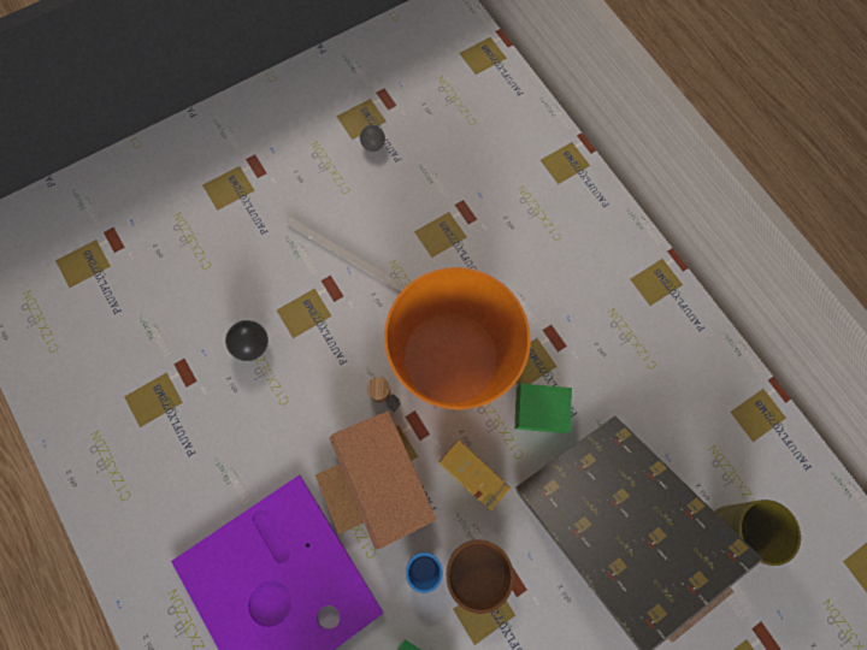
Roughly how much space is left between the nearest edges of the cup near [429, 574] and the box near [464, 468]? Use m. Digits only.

0.09

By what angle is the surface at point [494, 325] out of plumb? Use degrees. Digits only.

10

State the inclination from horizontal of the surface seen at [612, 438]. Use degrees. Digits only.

28

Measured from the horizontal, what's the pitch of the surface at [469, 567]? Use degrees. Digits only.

0

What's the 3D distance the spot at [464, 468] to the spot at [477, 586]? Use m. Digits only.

0.15

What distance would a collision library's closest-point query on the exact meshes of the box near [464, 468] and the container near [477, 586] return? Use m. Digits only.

0.04

